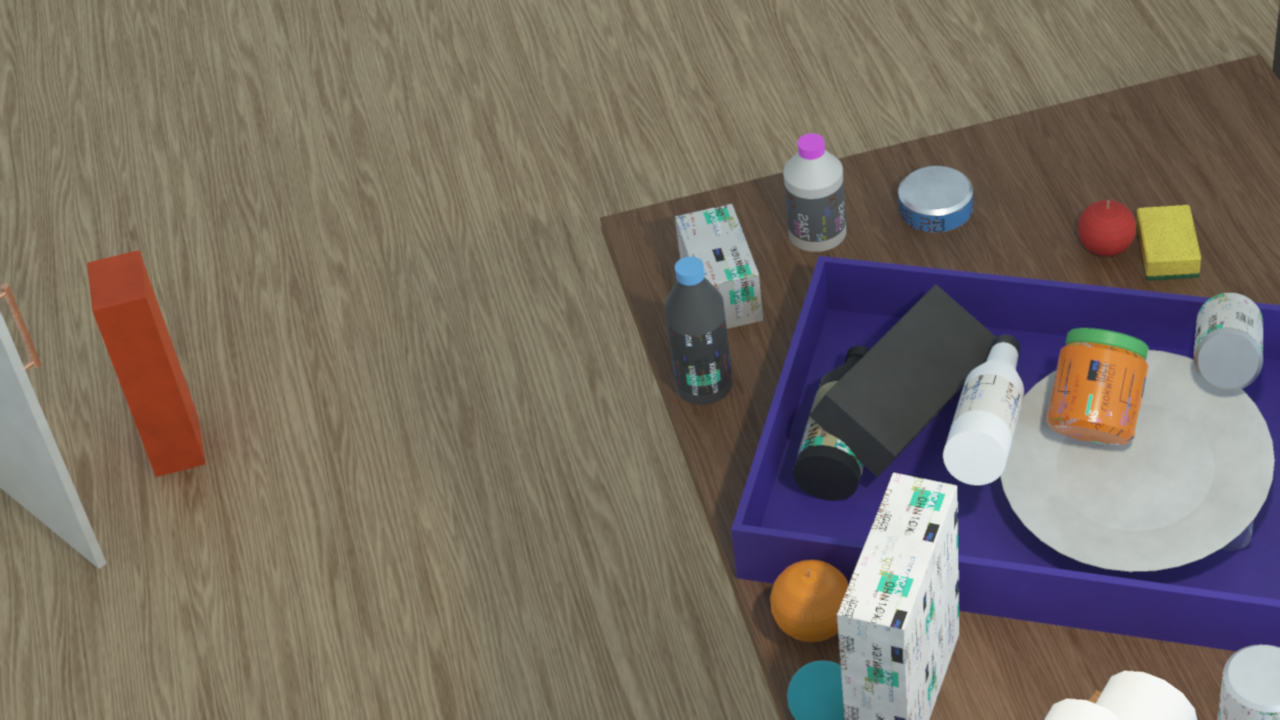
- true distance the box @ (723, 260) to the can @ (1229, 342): 0.57 m
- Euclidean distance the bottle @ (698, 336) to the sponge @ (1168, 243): 0.55 m
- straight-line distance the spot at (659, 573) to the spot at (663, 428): 0.29 m
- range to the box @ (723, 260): 2.53 m
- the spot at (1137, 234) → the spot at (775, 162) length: 1.39 m
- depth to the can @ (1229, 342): 2.25 m
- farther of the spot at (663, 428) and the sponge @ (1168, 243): the spot at (663, 428)
